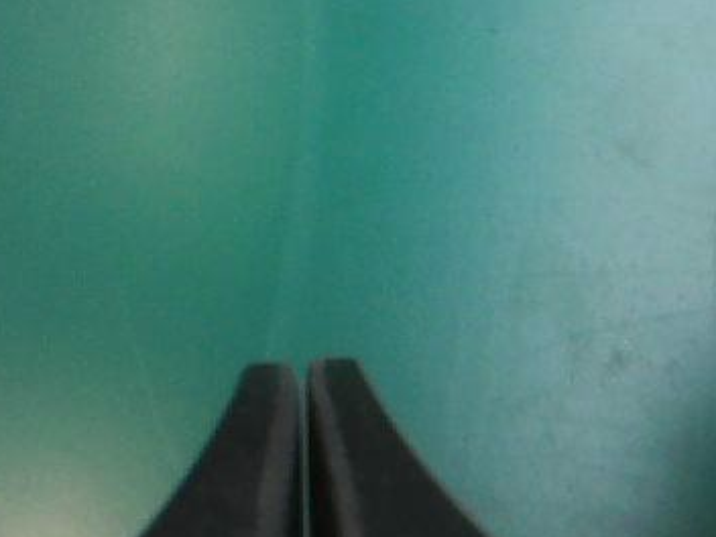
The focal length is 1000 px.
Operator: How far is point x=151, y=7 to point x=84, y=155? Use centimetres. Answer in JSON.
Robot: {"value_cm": 7.2}
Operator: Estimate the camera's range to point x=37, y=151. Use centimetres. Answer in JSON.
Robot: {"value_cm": 41.0}
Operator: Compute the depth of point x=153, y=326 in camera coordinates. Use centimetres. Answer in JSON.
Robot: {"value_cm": 38.4}
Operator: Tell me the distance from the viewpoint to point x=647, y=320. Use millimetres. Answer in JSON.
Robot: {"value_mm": 363}
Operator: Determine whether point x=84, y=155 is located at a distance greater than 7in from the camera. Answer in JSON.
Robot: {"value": true}
